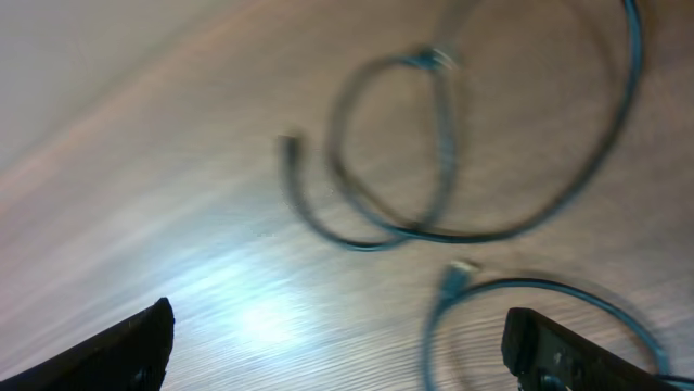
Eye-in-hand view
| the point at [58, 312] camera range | 0.391 m |
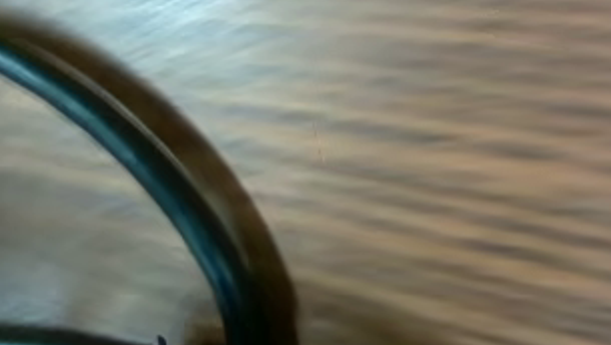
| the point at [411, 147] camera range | 0.081 m |
